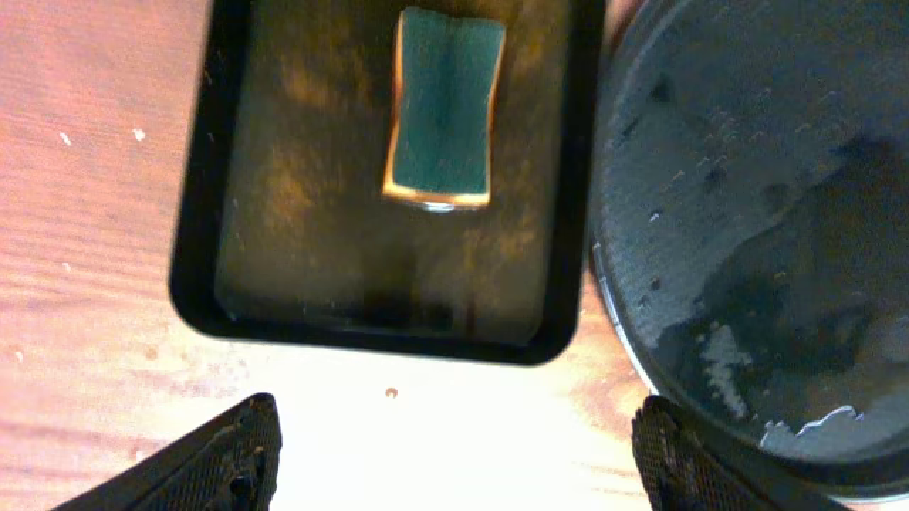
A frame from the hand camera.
To center the sponge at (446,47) on the tool axis, the gripper moves 0.6 centimetres to the left and 6.5 centimetres up.
Looking through the camera, the sponge is about 22.5 centimetres away.
